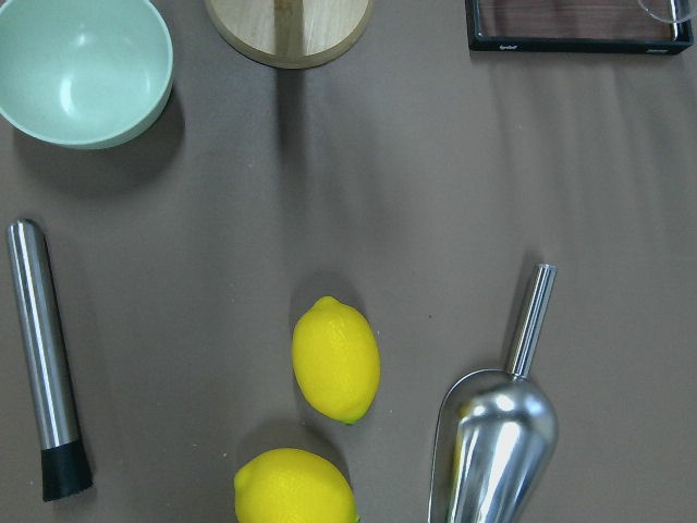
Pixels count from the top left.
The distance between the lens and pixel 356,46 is 0.450 m.
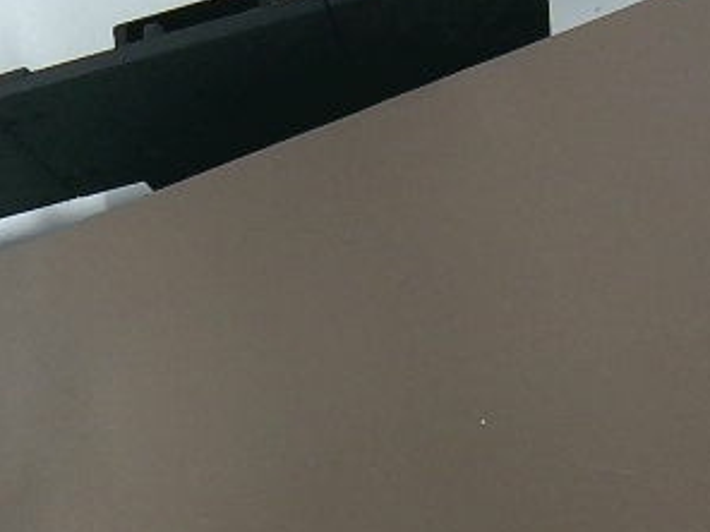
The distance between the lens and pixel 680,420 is 0.494 m.
